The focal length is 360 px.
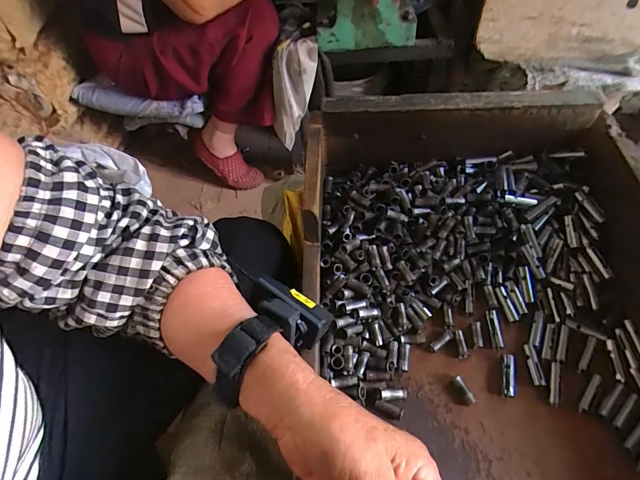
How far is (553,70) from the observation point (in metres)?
0.73

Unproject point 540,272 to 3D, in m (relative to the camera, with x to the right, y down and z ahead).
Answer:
(0.227, 0.033, 0.375)

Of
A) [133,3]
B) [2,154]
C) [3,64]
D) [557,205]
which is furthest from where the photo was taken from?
[3,64]

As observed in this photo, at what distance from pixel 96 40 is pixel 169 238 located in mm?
849

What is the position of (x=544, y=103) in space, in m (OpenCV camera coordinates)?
(0.238, -0.145, 0.387)

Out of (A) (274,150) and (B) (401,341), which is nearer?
(B) (401,341)

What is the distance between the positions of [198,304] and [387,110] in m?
0.28

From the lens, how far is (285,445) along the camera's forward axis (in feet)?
0.79

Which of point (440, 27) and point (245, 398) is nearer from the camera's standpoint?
point (245, 398)

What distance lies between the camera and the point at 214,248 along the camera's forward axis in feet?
1.04

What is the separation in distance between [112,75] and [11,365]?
880mm

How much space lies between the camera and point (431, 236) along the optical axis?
39.3cm

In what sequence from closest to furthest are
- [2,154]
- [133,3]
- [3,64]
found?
[2,154] < [133,3] < [3,64]

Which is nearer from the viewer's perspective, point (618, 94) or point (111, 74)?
point (618, 94)

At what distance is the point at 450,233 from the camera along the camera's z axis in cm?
39.2

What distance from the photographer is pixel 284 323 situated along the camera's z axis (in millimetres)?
281

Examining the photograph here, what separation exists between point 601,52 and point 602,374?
2.407 feet

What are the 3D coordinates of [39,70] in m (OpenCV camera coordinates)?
(-0.656, -0.397, 0.854)

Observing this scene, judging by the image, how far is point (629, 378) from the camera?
324 mm

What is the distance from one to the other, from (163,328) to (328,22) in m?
0.73

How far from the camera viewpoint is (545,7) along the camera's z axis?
2.350ft

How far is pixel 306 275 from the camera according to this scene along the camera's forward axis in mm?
352

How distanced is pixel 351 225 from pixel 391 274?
0.217 ft
